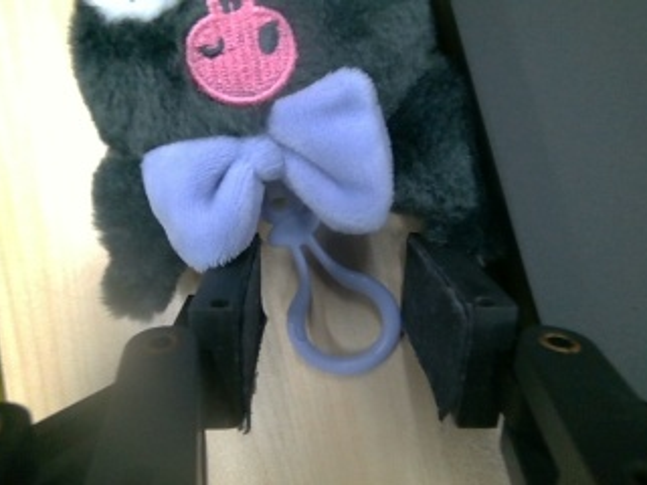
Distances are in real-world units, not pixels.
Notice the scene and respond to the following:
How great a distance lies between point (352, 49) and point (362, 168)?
0.084ft

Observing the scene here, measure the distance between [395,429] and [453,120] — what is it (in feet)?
0.256

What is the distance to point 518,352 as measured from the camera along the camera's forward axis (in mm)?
69

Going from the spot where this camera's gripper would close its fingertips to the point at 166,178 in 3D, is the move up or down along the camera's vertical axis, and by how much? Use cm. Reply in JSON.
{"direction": "up", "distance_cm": 2.1}

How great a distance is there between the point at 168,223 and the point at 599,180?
100 millimetres

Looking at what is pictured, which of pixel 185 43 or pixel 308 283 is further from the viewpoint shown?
pixel 308 283

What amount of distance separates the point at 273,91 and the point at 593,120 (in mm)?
73

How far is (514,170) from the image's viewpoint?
0.107 m

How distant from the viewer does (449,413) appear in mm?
77

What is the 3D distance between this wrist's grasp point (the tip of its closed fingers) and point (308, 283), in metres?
0.010

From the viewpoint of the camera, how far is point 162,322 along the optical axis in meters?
0.124

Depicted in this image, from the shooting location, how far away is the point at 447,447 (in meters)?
0.110

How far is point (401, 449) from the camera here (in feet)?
0.367

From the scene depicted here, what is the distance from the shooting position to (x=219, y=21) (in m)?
0.093

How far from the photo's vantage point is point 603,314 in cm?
10.2

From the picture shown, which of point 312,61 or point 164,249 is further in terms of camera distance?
point 164,249

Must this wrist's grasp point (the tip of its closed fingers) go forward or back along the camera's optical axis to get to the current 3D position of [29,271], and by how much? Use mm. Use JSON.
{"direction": "forward", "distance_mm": 22}

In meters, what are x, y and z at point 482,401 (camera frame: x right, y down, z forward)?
(0.026, 0.026, 0.074)

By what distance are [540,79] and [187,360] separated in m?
0.100

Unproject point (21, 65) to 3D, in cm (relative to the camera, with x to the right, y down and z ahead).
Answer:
(-9.9, -5.8, 13.7)

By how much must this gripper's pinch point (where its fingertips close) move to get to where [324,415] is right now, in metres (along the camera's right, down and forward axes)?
(-0.002, 0.039, 0.004)

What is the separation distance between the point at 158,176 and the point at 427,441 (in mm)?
92

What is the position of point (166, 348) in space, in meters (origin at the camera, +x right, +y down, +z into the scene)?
(-0.025, 0.017, 0.068)

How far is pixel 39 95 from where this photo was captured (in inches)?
5.34

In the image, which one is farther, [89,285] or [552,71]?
[89,285]
